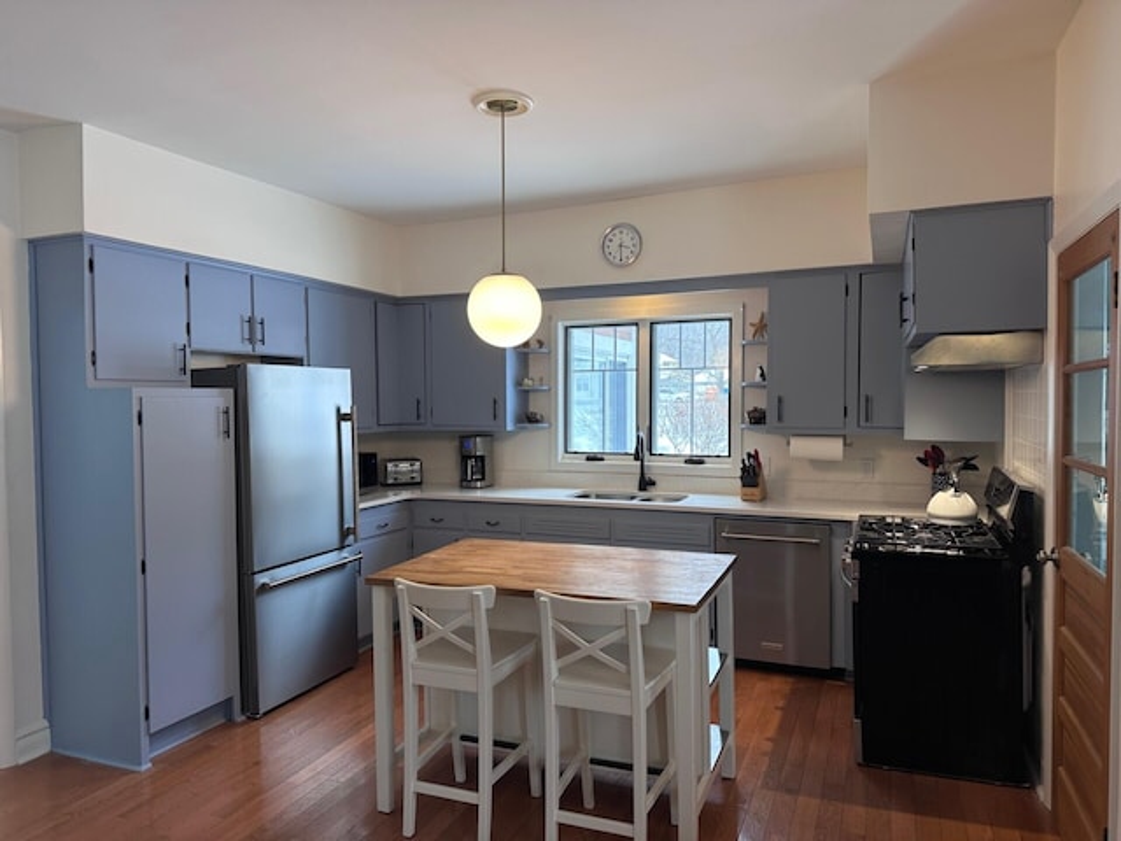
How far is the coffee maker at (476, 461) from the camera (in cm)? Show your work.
Edge pixels: (476, 435), (476, 488)
Physical size ≈ 36.1 cm
Size in the image = 488 - 435 = 53 px
Focal length ≈ 740 px
Depth = focal length × physical size / size in the image = 740 × 36.1 / 53 = 504.0 cm
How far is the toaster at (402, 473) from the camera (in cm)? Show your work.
Edge pixels: (381, 472), (422, 472)
Physical size ≈ 27.5 cm
Size in the image = 422 - 381 = 41 px
Depth = focal length × physical size / size in the image = 740 × 27.5 / 41 = 496.3 cm
